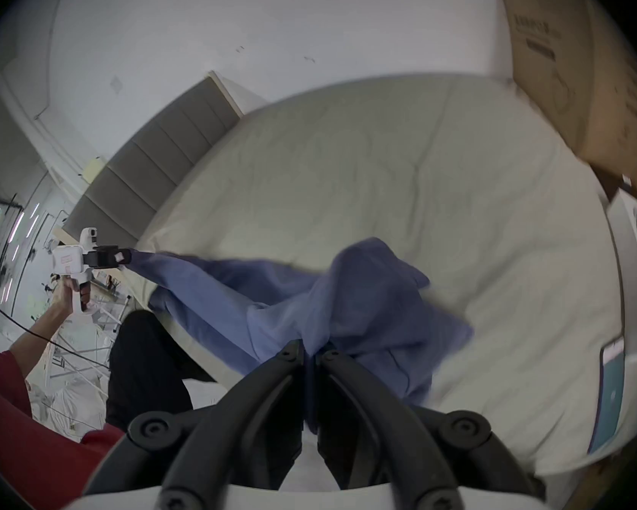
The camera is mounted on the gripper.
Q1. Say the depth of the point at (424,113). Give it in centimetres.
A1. 44.2 cm.

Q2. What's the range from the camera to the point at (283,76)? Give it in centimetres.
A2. 86.3 cm.

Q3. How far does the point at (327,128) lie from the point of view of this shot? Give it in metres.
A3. 0.552 m.

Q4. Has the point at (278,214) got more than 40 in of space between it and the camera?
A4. No.

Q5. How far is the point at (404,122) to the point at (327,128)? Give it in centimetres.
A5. 21.9 cm.

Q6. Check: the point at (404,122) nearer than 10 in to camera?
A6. No.

